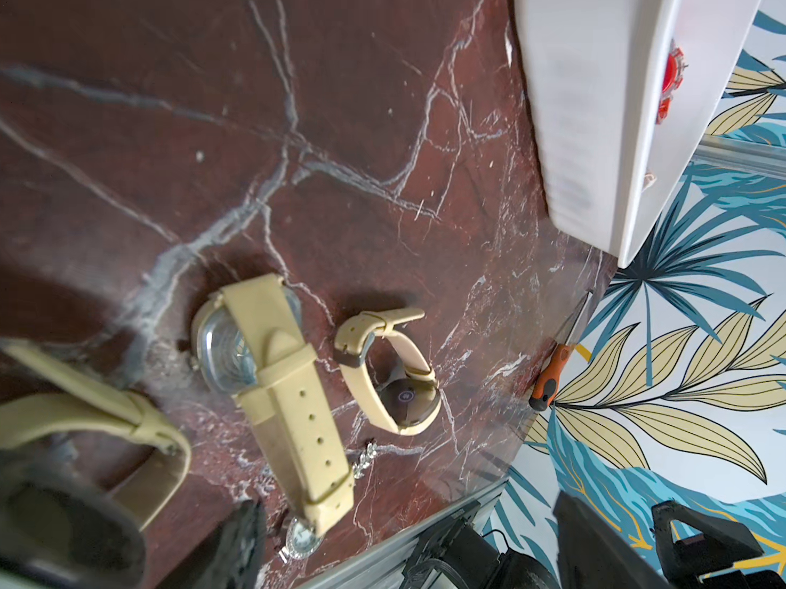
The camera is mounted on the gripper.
how far is the hand from the cream-strapped watch at (x=401, y=408) at the finger tips
[cm] No need to be exact.
Answer:
9 cm
